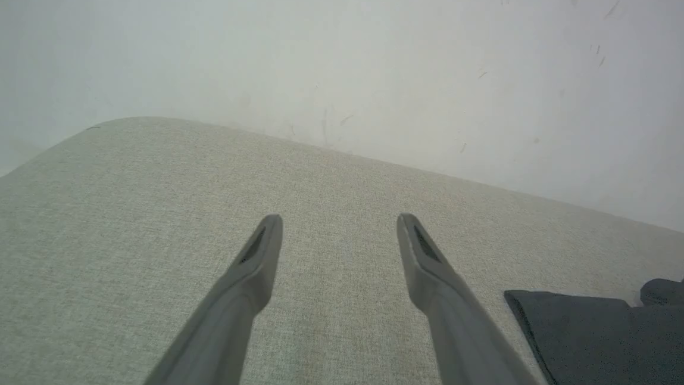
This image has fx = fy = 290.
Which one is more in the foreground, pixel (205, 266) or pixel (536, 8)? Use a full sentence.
Of pixel (205, 266) and pixel (536, 8), the lower depth value goes to pixel (205, 266).
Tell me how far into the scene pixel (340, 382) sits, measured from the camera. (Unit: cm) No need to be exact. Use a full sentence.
The estimated depth of pixel (340, 382) from the camera is 16 cm.
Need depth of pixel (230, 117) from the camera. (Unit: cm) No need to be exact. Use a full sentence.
The photo places pixel (230, 117) at a depth of 54 cm.
